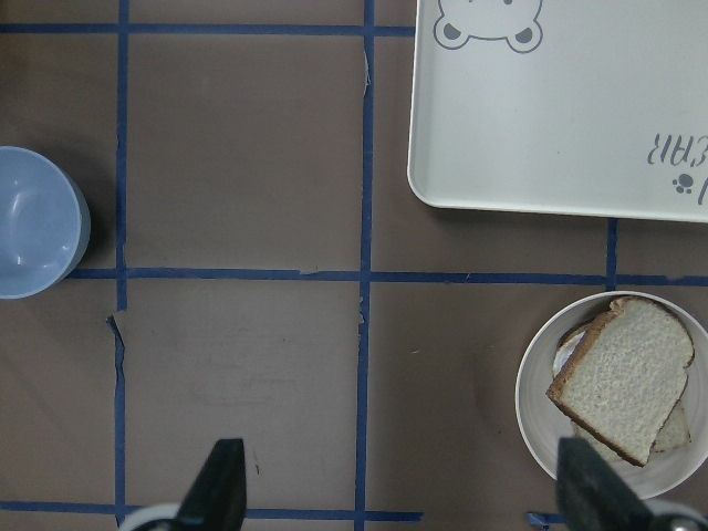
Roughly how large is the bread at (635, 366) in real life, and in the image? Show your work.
True size ~ 13.8 cm
Endpoints: (592, 433), (670, 313)
Size in the image = sqrt((670 - 592)**2 + (433 - 313)**2) = 143 px
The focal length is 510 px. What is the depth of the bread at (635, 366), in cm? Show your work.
Distance = focal length * true size / size in the image = 510 * 13.8 / 143 = 49.2 cm
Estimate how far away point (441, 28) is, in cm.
49.6
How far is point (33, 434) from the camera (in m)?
0.512
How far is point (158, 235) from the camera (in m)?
0.506
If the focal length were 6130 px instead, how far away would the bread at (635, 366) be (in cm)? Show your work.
Distance = focal length * true size / size in the image = 6130 * 13.8 / 143 = 591.6 cm
